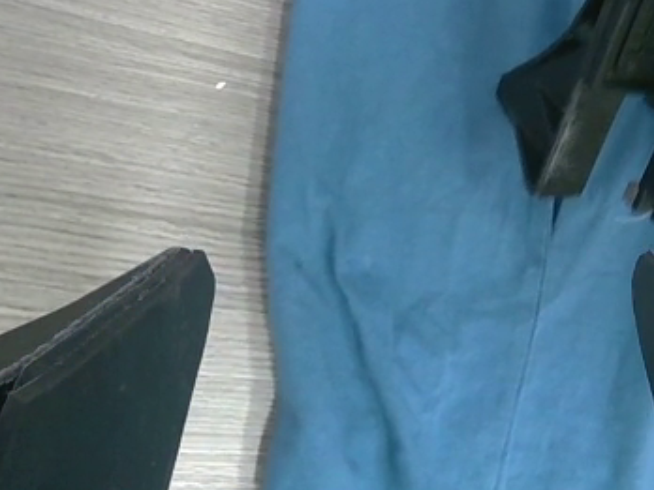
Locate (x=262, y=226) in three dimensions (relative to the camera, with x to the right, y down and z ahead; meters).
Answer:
(-0.025, -0.008, 0.306)

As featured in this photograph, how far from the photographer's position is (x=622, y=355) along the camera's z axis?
34.2 cm

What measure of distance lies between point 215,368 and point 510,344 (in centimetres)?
12.6

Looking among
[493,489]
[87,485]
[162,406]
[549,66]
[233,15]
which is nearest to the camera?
[87,485]

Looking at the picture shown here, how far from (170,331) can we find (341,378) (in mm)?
179

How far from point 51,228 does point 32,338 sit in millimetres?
194

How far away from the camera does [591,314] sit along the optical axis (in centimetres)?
33.6

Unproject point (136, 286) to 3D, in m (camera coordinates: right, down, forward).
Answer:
(-0.030, 0.006, 0.126)

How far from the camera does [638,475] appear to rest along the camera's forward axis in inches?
13.52

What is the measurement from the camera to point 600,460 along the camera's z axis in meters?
0.338

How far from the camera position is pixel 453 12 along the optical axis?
0.318 meters

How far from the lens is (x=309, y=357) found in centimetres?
30.2

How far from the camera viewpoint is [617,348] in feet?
1.117

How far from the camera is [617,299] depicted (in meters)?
0.341

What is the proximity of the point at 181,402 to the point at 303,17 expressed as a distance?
0.201 metres

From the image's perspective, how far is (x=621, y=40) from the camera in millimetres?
226

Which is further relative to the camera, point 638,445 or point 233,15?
point 638,445

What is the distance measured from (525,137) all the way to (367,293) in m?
0.092

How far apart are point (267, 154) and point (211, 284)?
153mm

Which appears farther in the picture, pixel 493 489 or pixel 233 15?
pixel 493 489

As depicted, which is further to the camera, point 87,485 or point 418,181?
point 418,181

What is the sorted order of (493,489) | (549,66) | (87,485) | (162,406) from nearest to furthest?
(87,485) < (162,406) < (549,66) < (493,489)

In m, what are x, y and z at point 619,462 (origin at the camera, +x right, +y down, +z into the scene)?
(0.137, 0.103, 0.340)
